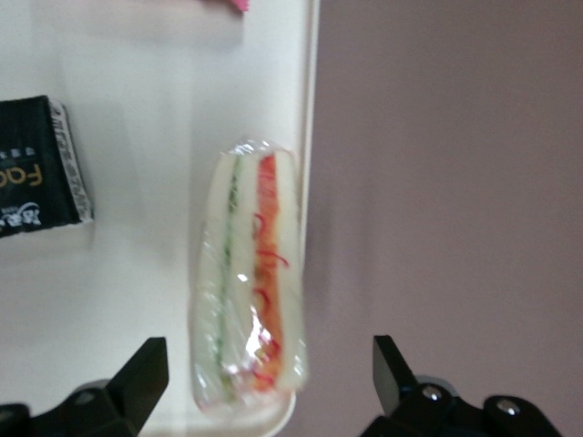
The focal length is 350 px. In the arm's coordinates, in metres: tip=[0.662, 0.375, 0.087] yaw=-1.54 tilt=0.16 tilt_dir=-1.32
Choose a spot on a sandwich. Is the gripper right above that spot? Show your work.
Sandwich: pixel (247, 282)
Spot straight below the gripper: (270, 325)
Gap right in the image ≈ -0.010 m
Gap up in the image ≈ 0.020 m
Image right, in the arm's axes = (cos(yaw), sin(yaw)) = (cos(-1.54), sin(-1.54)) = (0.031, -1.000)
Image up, in the arm's axes = (-sin(yaw), cos(yaw)) = (1.000, 0.031)
Move = gap right × image right + gap up × image up = -0.010 × (0.031, -1.000) + 0.020 × (1.000, 0.031) = (0.020, 0.011) m
New position = tip + move = (0.662, 0.375) + (0.020, 0.011) = (0.682, 0.386) m
Distance to move = √(0.020² + 0.011²) = 0.023 m
Lined up (within 0.02 m)? 0.023 ≥ 0.02, so no
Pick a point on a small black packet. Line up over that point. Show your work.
Small black packet: pixel (36, 168)
Spot straight below the gripper: (270, 325)
Gap right in the image ≈ -0.121 m
Gap up in the image ≈ 0.080 m
Image right, in the arm's axes = (cos(yaw), sin(yaw)) = (cos(-1.54), sin(-1.54)) = (0.031, -1.000)
Image up, in the arm's axes = (-sin(yaw), cos(yaw)) = (1.000, 0.031)
Move = gap right × image right + gap up × image up = -0.121 × (0.031, -1.000) + 0.080 × (1.000, 0.031) = (0.076, 0.123) m
New position = tip + move = (0.662, 0.375) + (0.076, 0.123) = (0.738, 0.498) m
Distance to move = √(0.076² + 0.123²) = 0.145 m
Already lined up (within 0.02 m)? 0.145 ≥ 0.02, so no
